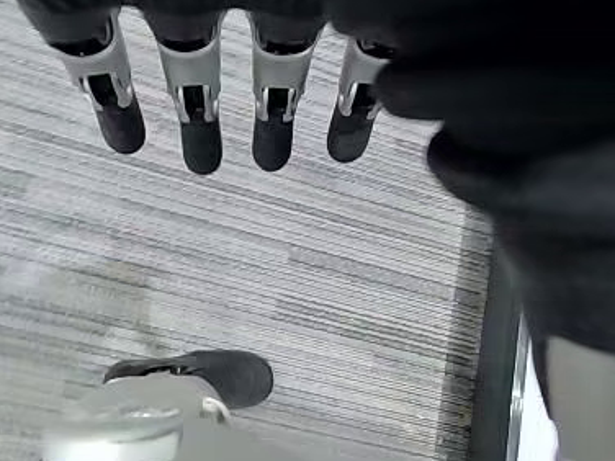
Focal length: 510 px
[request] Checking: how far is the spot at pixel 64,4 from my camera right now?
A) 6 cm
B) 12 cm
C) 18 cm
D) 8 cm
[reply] D
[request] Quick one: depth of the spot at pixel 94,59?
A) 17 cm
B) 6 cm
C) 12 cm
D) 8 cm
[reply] C
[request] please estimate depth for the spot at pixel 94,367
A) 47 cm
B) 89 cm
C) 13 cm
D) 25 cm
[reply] A
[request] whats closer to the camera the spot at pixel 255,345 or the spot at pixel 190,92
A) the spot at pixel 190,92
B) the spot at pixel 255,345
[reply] A
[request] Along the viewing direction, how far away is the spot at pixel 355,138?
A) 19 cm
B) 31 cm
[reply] A
